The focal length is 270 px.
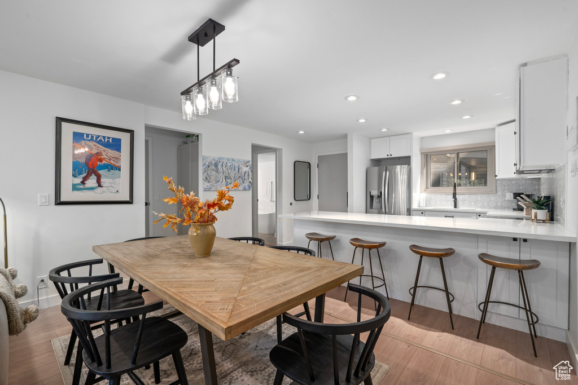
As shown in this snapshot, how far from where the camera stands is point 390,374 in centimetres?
177

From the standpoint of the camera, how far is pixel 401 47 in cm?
216

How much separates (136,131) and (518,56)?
4.00 m

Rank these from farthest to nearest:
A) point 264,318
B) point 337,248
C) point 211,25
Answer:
point 337,248 → point 211,25 → point 264,318

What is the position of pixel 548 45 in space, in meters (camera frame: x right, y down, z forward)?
(2.00, -1.14, 2.11)

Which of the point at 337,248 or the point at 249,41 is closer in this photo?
the point at 249,41

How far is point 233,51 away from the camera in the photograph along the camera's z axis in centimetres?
221

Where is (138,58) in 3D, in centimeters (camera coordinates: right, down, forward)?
(-127, -113, 232)

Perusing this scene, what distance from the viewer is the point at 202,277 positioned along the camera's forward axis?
1422 millimetres

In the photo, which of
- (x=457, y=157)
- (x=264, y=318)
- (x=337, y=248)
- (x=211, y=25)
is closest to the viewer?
(x=264, y=318)

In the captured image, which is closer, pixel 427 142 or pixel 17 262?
pixel 17 262

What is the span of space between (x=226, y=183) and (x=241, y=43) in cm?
268

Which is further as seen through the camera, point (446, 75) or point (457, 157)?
point (457, 157)

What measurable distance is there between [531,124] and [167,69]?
10.8 feet

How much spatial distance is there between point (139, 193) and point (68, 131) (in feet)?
3.17

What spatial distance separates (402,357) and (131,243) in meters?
2.35

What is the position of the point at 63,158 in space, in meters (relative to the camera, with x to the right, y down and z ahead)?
(-2.36, -0.35, 2.87)

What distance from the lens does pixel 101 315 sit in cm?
105

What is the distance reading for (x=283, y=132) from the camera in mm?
5129

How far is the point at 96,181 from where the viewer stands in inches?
122

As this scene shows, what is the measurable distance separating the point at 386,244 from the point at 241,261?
1.91 metres

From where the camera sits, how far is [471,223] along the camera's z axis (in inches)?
107

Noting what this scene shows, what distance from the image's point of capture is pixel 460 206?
16.8 ft
